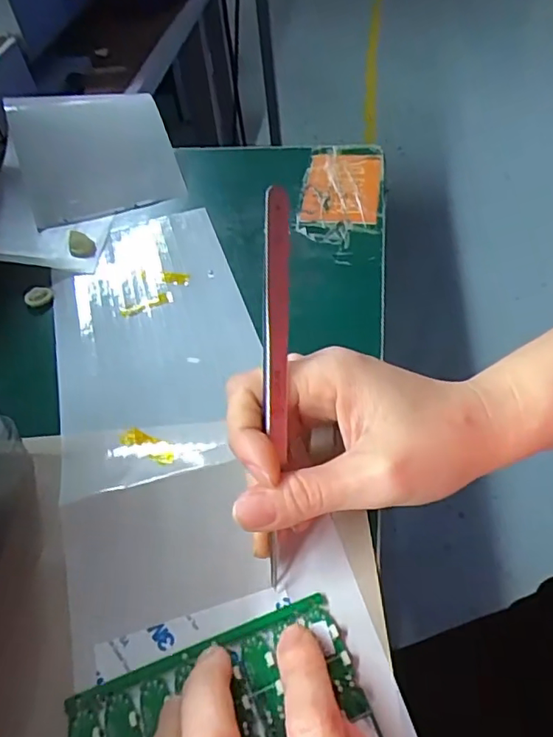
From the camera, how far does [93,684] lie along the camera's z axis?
20.7 cm

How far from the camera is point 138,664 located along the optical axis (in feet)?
0.693

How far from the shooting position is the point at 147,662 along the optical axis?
0.211 m

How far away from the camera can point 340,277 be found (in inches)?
13.80

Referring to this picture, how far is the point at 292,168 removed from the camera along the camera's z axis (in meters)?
0.445

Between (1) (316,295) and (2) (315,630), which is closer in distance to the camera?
(2) (315,630)

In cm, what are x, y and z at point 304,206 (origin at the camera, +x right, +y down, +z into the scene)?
(2.0, -11.6, 40.1)

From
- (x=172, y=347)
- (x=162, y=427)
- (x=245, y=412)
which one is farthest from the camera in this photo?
(x=172, y=347)

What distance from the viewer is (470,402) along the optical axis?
22.4cm

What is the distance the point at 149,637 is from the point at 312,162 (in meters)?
0.356

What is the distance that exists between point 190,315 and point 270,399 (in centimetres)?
14.2

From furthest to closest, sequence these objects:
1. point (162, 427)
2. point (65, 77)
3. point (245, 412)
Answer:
point (65, 77)
point (162, 427)
point (245, 412)

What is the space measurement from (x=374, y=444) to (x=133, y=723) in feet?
0.427

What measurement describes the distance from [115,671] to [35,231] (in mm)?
305

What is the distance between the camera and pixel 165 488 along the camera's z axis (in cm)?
25.4

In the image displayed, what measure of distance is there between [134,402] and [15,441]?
61mm

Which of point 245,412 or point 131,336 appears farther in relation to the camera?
point 131,336

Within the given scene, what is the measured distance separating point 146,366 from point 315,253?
0.134 metres

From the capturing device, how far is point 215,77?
3.397ft

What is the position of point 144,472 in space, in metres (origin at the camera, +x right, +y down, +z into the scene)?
(-0.061, 0.048, 0.259)

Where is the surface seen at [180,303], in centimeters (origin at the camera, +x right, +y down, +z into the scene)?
(-6.0, -4.0, 34.7)

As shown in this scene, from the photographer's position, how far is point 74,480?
0.845ft

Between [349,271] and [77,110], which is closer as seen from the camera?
[349,271]
